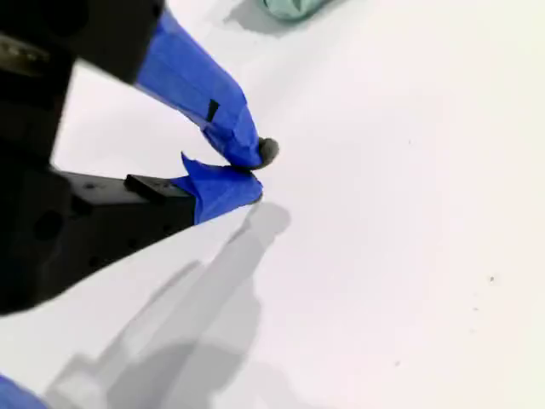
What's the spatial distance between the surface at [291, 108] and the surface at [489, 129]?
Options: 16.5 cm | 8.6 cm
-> 8.6 cm
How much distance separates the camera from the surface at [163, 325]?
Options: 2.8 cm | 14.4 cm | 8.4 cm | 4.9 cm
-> 14.4 cm
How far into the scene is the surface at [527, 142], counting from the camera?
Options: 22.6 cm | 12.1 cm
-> 12.1 cm
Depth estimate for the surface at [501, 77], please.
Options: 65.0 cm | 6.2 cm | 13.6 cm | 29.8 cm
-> 13.6 cm
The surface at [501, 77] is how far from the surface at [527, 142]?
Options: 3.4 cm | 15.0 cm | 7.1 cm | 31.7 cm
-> 3.4 cm
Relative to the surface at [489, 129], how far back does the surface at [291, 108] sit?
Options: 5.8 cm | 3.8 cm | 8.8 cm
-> 3.8 cm
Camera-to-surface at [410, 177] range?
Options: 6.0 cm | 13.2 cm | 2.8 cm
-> 13.2 cm
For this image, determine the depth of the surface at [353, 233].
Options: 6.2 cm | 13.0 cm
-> 13.0 cm
